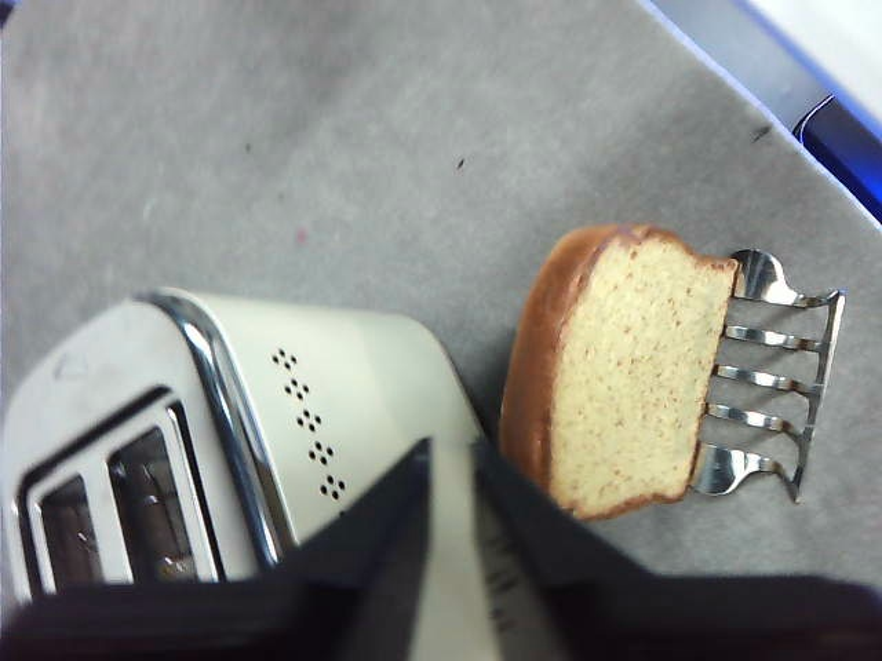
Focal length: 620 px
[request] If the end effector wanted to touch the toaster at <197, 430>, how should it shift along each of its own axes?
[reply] 8.8 cm to the left, 3.7 cm down, 7.8 cm forward
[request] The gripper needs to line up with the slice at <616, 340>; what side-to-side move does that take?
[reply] 5.8 cm to the right
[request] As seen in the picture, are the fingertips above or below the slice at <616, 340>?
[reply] below
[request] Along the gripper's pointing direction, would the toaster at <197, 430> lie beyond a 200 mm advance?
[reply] no
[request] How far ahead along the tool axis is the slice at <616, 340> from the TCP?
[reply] 9.0 cm
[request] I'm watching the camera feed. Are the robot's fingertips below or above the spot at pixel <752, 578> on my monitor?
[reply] above
